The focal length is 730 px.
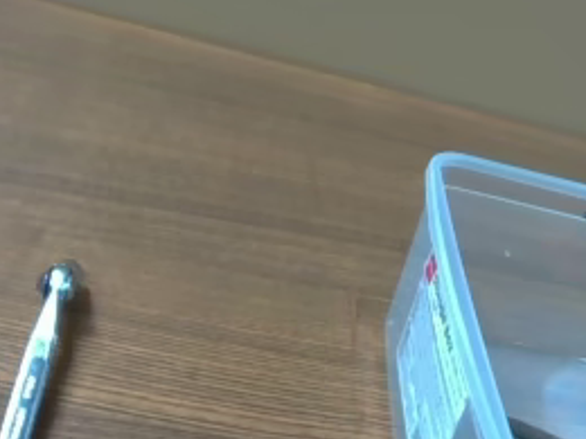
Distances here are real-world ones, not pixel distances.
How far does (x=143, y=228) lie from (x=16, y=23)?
0.801ft

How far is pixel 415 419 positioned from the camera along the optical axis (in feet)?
0.960

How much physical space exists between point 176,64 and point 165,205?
0.180m

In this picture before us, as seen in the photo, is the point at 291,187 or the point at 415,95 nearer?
the point at 291,187

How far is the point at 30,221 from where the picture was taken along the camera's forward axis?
37.1 cm

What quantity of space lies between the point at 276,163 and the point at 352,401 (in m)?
0.190

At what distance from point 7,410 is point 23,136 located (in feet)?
0.658

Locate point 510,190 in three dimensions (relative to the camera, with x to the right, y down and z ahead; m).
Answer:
(0.102, -0.014, 0.339)

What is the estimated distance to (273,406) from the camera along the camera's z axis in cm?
32.1

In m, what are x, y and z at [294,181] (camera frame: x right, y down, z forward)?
(0.001, -0.025, 0.465)

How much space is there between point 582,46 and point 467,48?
97mm

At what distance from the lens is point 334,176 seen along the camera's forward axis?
0.483 meters

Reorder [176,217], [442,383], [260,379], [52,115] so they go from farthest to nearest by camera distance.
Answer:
[52,115] > [176,217] > [260,379] > [442,383]

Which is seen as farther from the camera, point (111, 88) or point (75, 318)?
point (111, 88)

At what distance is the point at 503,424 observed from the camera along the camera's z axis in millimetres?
217

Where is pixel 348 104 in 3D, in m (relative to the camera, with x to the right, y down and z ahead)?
(0.044, -0.091, 0.573)

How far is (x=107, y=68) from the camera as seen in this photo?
517 millimetres

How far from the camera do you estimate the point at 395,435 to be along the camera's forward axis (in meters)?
0.317

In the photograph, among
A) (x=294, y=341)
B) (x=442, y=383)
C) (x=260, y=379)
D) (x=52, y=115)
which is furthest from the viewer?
(x=52, y=115)

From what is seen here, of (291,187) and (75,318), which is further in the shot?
(291,187)

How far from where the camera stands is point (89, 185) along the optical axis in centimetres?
40.7

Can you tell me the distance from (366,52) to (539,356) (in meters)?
0.308

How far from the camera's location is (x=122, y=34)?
1.861 ft
